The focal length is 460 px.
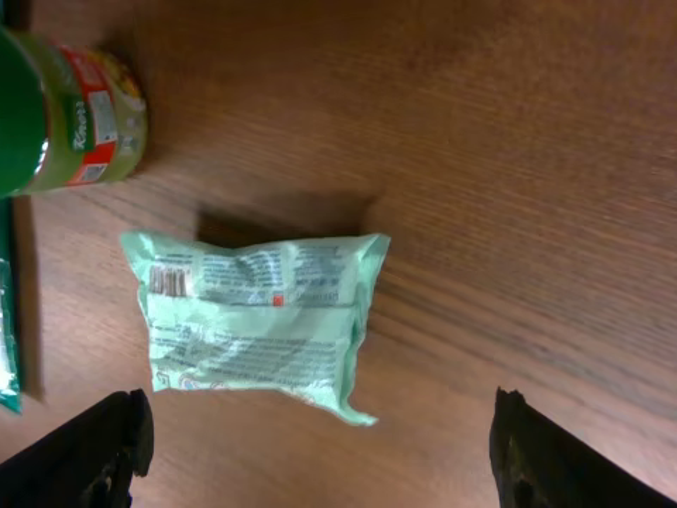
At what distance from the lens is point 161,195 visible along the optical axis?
0.230 meters

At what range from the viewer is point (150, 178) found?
0.230 metres

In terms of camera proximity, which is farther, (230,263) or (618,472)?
(230,263)

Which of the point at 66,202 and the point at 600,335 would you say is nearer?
the point at 600,335

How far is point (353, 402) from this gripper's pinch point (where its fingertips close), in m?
0.133

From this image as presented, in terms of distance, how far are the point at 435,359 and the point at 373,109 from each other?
11.0 cm

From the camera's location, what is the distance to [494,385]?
0.654 ft

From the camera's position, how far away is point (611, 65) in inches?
6.37

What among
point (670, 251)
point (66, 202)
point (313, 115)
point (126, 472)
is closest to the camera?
point (126, 472)

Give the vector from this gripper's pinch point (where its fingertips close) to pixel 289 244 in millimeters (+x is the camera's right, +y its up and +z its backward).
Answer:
(-14, 38, -92)

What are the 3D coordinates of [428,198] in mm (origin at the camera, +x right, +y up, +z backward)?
(36, 23, -190)

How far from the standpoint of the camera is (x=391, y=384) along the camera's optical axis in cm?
21.4

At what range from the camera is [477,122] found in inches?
7.02

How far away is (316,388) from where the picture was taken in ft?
0.571

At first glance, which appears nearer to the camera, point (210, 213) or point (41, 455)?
point (41, 455)

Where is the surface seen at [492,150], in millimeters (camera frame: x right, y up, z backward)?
(59, 40, -179)

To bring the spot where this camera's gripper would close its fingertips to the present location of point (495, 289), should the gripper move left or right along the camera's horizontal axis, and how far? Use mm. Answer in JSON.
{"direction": "right", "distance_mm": 70}

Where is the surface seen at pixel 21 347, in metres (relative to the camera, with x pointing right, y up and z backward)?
(-0.212, -0.063, -0.292)

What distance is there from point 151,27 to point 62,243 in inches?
5.31

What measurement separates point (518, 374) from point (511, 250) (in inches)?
2.08

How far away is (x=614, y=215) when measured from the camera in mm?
172

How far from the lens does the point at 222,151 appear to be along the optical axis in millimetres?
214

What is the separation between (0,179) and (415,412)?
19.7 centimetres

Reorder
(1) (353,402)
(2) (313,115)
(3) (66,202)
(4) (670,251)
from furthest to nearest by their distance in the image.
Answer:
1. (3) (66,202)
2. (1) (353,402)
3. (2) (313,115)
4. (4) (670,251)

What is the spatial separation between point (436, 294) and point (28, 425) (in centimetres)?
30.2

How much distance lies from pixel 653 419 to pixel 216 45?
0.780 feet

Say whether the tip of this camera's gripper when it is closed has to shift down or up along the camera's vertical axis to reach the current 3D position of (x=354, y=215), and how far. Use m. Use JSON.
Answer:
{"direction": "up", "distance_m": 0.051}
